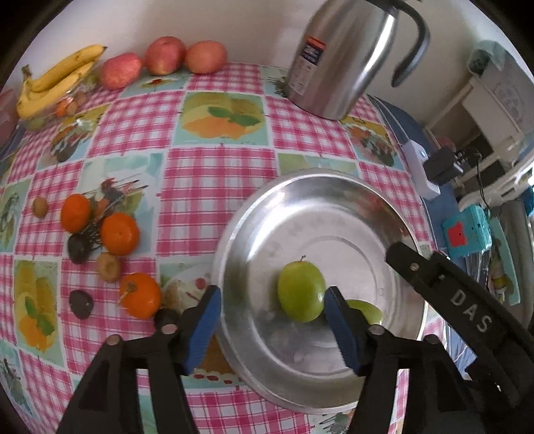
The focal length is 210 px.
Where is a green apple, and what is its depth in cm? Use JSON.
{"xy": [301, 288], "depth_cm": 15.2}
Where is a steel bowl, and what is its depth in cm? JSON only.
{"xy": [327, 216], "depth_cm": 21.3}
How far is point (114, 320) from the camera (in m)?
0.131
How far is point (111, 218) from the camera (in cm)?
13.2
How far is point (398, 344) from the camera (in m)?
0.062
